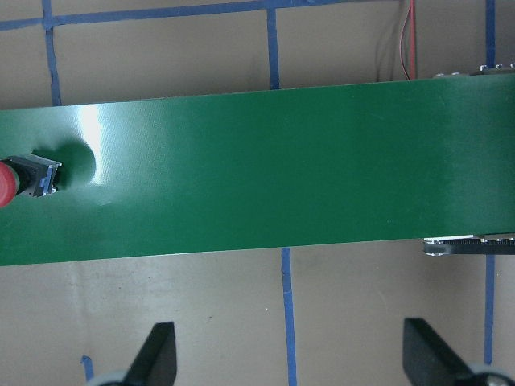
How far away from the fingertips is the red button?
(A) 26.8 cm (B) 38.8 cm
A

